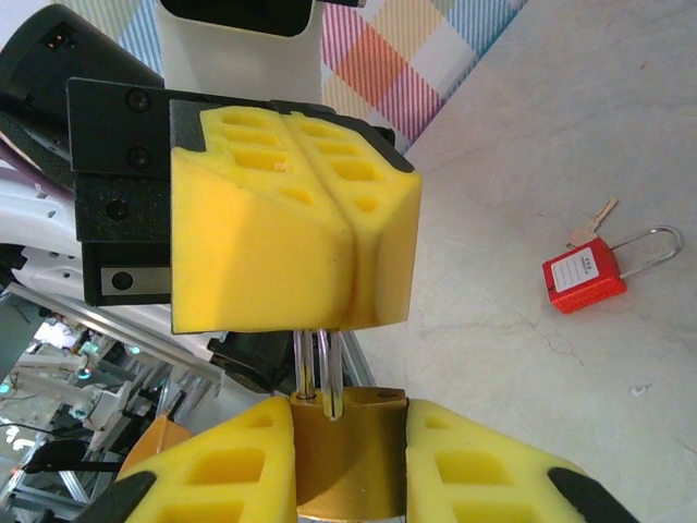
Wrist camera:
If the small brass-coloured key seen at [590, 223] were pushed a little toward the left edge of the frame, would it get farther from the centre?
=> No.
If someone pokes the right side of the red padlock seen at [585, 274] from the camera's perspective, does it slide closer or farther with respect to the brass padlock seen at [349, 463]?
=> Closer.
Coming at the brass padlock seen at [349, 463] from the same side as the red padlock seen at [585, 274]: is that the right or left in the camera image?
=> Right.
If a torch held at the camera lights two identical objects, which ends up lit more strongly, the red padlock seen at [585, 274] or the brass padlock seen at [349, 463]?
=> The brass padlock.
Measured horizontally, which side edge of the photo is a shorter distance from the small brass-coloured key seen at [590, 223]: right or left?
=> Right.
